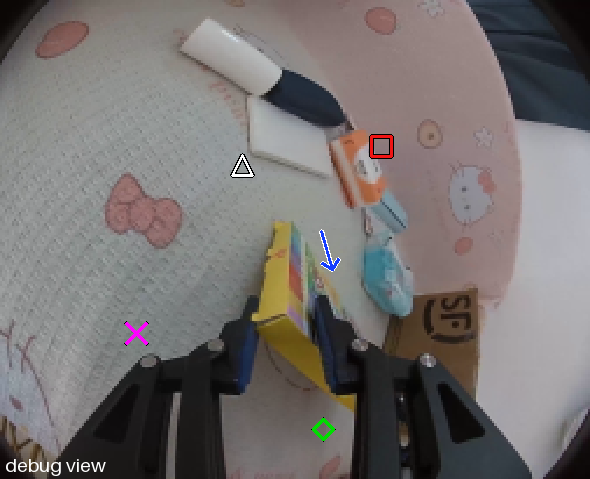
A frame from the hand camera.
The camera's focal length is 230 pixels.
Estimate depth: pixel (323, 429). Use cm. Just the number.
22.1
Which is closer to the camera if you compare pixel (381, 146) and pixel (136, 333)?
pixel (136, 333)
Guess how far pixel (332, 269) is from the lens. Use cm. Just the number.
27.4
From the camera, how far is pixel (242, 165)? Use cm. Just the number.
18.4
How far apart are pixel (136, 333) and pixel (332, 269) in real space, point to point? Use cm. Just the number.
22.3
